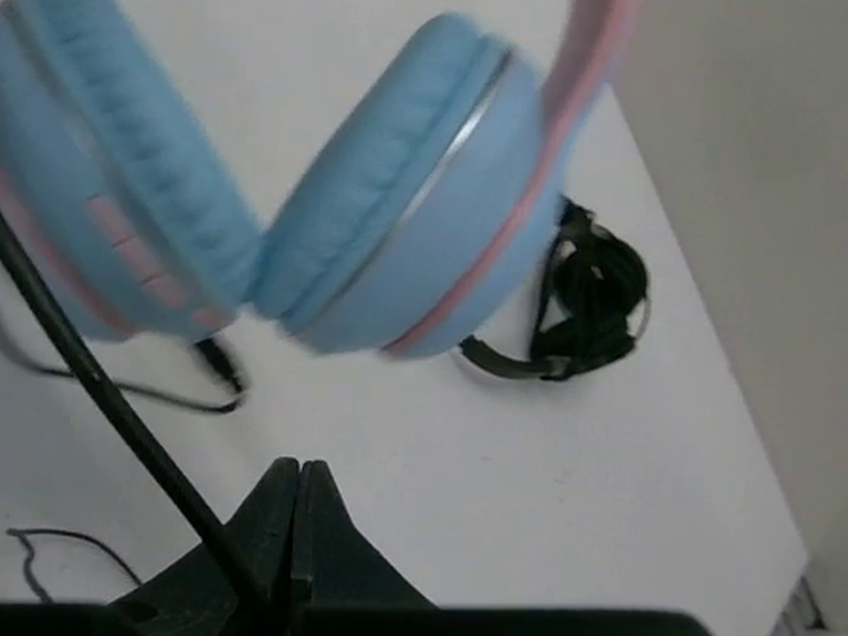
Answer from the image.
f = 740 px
How much length does the light blue earcup at [150, 233] have?
8.1 centimeters
What width must the gripper clear to close on the light blue earcup at [150, 233]?
3.9 centimeters
distance camera the black headphones at [595, 272]
54.2 centimeters
